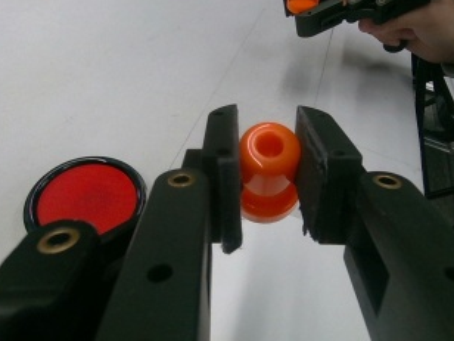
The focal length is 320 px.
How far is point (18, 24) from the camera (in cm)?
29.5
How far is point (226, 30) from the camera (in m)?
0.361
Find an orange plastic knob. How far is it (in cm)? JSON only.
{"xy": [269, 142], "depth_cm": 10.4}
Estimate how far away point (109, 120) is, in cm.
24.9
